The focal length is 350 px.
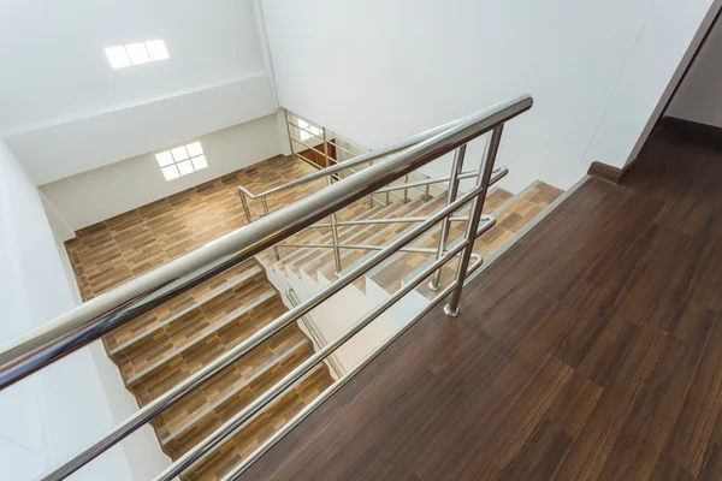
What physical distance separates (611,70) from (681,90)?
1018 mm

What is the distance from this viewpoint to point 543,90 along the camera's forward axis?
239 centimetres

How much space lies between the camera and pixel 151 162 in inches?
222

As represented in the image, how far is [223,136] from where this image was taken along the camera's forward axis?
20.2 feet

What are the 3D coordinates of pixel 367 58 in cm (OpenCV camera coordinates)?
(7, -197, 379)

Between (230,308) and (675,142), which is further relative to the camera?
(230,308)

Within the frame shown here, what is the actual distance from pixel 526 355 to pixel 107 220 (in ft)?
20.9

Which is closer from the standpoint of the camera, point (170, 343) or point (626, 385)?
point (626, 385)

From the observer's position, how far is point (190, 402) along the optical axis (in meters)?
3.62

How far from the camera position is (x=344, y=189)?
576mm

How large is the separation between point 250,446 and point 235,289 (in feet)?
5.88

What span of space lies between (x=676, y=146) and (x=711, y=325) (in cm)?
177

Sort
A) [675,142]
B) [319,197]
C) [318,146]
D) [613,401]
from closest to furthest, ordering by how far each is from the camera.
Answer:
1. [319,197]
2. [613,401]
3. [675,142]
4. [318,146]

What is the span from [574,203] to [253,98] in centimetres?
547

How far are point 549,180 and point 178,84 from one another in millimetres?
5243

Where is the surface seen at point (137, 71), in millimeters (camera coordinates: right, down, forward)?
(-3077, -2331, 4824)

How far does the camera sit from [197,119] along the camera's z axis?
218 inches

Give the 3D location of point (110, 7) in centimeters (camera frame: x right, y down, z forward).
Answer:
(-311, -289, 434)

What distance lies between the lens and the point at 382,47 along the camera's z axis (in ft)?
11.6

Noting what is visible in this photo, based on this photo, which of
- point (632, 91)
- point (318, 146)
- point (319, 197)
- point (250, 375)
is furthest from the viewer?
point (318, 146)

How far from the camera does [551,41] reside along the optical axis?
2.24 m

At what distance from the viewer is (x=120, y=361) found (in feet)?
12.4

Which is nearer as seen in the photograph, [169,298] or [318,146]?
[169,298]
